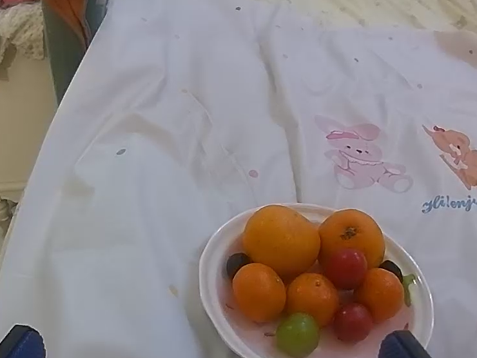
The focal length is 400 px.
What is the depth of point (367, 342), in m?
0.29
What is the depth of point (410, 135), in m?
0.49
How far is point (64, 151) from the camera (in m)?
0.40
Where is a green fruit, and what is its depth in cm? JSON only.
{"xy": [298, 334], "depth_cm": 26.6}
